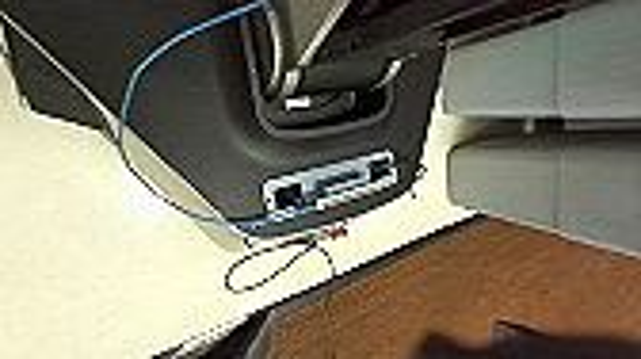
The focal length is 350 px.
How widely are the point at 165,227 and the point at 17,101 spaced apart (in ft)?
1.086

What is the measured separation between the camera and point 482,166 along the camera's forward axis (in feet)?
3.346

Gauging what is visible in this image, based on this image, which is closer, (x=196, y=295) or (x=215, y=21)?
(x=215, y=21)

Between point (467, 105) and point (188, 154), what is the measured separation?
0.851 metres

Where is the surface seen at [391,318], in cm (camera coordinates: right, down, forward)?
(21.1, 41.6, 103.2)

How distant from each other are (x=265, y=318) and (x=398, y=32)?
242 millimetres

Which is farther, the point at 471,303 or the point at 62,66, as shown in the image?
the point at 471,303

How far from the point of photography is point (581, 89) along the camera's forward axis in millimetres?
754

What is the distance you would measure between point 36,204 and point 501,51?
3.502 feet

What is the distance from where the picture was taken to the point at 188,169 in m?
0.401

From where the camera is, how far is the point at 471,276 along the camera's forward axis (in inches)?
48.42

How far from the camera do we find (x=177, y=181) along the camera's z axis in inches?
16.52

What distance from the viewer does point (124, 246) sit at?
2.278 ft

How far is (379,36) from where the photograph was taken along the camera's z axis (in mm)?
293

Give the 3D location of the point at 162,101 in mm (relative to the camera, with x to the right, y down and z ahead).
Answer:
(-177, -88, 387)

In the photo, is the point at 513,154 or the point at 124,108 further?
the point at 513,154

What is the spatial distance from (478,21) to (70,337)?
0.846 meters

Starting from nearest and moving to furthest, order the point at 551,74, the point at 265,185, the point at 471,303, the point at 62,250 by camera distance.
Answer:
1. the point at 265,185
2. the point at 62,250
3. the point at 551,74
4. the point at 471,303

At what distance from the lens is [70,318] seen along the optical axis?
668 millimetres

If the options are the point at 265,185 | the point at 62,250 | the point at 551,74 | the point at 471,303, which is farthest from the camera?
the point at 471,303

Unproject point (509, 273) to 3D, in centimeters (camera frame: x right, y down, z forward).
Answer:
(72.8, 36.1, 133.3)

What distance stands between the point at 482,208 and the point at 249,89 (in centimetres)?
88.0

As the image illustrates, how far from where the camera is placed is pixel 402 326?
1.046 meters
